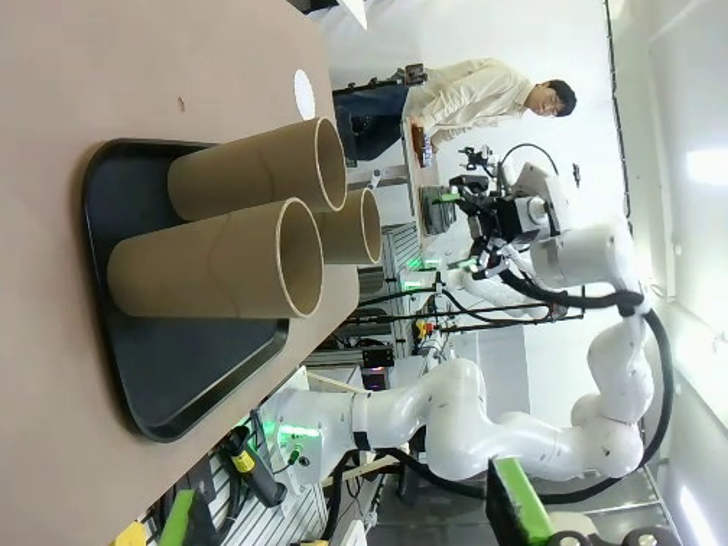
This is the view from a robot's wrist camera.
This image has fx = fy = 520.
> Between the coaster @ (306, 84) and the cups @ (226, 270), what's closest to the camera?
the cups
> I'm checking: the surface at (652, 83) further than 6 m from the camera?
no
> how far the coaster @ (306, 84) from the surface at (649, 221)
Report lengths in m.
about 3.61 m
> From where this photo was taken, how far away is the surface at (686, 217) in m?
about 3.25 m
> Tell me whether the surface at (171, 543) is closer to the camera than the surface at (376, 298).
yes
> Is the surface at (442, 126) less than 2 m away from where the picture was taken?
no
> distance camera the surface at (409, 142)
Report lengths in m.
about 2.14 m
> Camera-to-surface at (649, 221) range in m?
about 3.68 m
